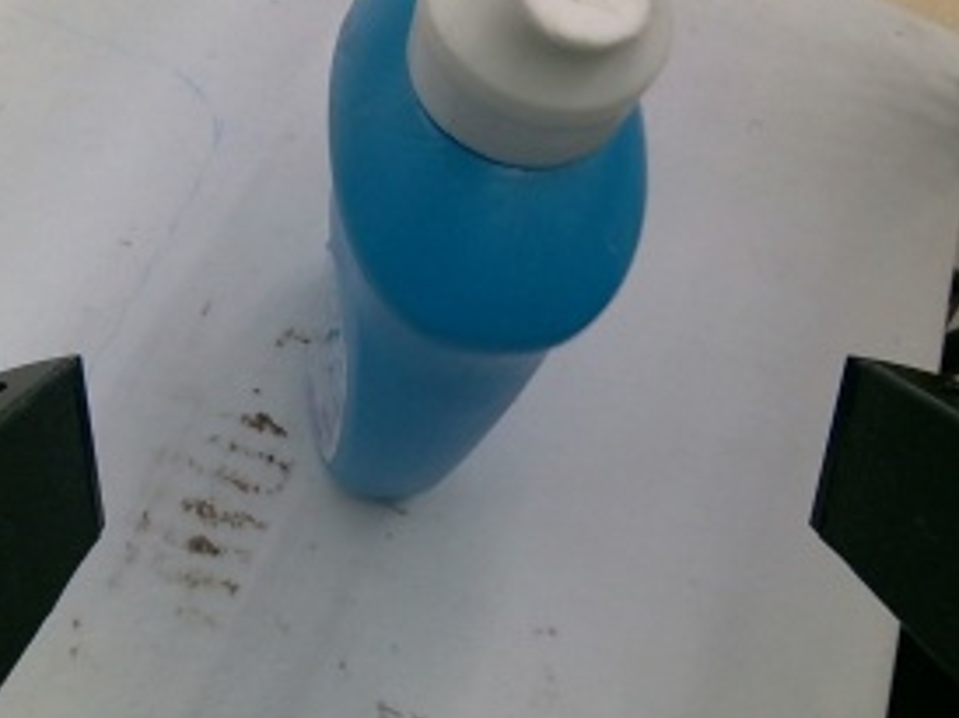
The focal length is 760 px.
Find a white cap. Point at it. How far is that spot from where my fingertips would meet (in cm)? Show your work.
Where the fingertips would meet: at (457, 411), depth ≈ 11.2 cm
White cap: at (540, 36), depth ≈ 8.3 cm
Forward = object depth - fingertip depth = 8.3 - 11.2 = -2.9 cm
Right of the fingertips ≈ 0.6 cm
Down from the fingertips ≈ -4.3 cm
Straight-line distance = √(forward² + right² + down²) = √((-2.9)² + 0.6² + (-4.3)²) = 5.2 cm
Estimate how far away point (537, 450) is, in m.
0.274
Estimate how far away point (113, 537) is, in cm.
24.5
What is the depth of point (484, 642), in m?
0.251
